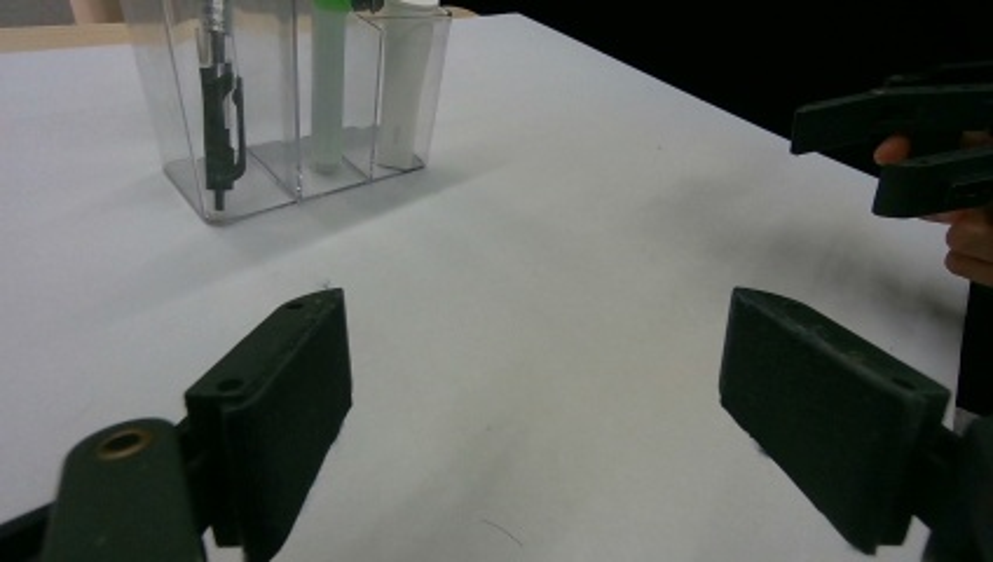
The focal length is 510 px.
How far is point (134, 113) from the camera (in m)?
0.281
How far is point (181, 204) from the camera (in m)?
0.233
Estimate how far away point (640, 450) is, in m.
0.187
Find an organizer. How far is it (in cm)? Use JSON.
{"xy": [291, 85], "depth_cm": 20.9}
